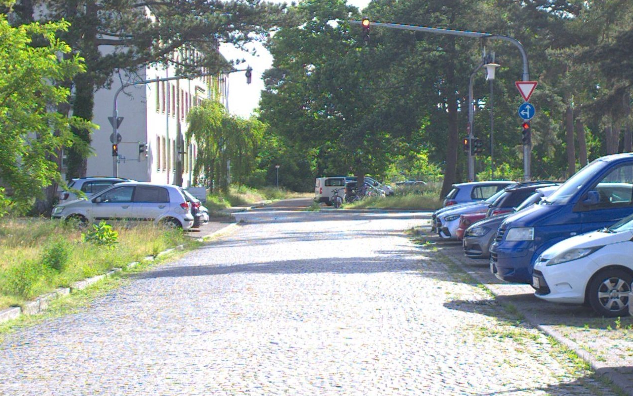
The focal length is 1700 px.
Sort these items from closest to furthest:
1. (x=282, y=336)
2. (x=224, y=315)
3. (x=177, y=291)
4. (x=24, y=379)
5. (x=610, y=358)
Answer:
(x=24, y=379) → (x=610, y=358) → (x=282, y=336) → (x=224, y=315) → (x=177, y=291)

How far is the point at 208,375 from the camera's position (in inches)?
522

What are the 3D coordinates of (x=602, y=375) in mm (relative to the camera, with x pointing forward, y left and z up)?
(14150, -2392, -1471)

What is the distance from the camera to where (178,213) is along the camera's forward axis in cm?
4533

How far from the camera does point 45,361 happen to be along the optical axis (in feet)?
48.7

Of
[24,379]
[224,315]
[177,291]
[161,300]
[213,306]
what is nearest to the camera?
[24,379]

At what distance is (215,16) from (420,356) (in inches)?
1871

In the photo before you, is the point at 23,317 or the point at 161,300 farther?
the point at 161,300

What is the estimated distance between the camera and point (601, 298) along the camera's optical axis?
19.8m

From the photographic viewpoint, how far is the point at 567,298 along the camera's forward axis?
19.8 metres

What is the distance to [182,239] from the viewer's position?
39.1m

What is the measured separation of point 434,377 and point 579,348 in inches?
134

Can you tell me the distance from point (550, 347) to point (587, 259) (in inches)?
137

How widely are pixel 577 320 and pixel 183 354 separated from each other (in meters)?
6.05

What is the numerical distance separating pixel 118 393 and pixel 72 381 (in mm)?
1176

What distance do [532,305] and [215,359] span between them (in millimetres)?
7836

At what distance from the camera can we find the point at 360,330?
57.5ft

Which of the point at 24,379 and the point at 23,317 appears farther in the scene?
the point at 23,317

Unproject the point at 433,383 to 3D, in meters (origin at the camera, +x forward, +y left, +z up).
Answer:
(12.81, -0.89, -1.39)

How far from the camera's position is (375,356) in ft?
47.8

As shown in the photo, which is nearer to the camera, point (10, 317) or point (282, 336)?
point (282, 336)

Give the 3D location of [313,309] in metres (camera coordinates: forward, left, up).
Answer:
(19.99, 0.04, -1.30)

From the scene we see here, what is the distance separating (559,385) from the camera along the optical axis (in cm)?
1326
